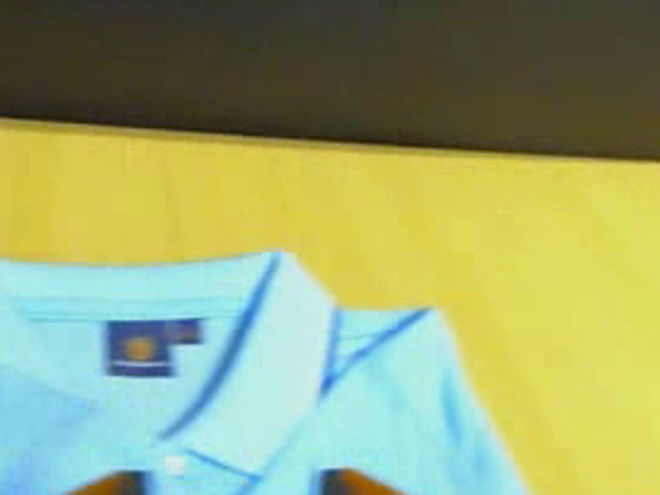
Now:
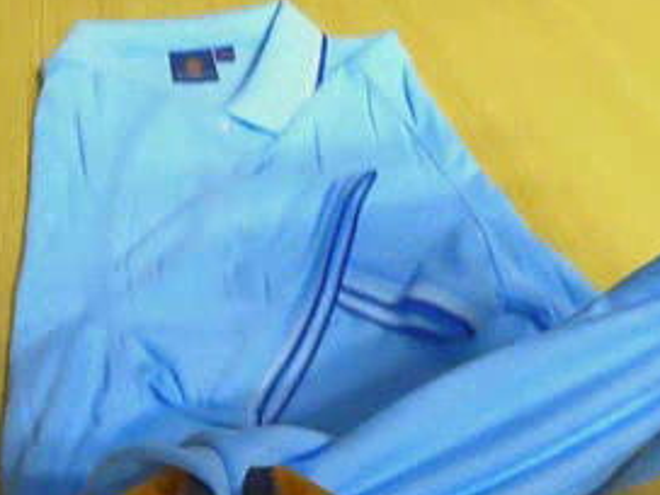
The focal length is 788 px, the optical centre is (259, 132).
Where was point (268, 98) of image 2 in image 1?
[246, 414]
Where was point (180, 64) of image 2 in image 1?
[120, 344]
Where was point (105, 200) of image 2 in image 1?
out of view
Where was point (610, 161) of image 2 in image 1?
out of view
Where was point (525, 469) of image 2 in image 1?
out of view
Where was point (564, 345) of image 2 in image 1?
out of view
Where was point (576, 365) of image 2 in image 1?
out of view
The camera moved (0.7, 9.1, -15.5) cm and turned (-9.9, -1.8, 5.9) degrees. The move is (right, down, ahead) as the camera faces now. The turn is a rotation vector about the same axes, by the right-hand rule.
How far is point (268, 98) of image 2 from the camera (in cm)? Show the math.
Same point in image 1: (246, 414)
Lens distortion: too large to triangulate
Depth by eye ≈ 42.8 cm
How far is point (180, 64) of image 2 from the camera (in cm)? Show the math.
Same point in image 1: (120, 344)
Lens distortion: too large to triangulate
Depth by eye ≈ 44.7 cm
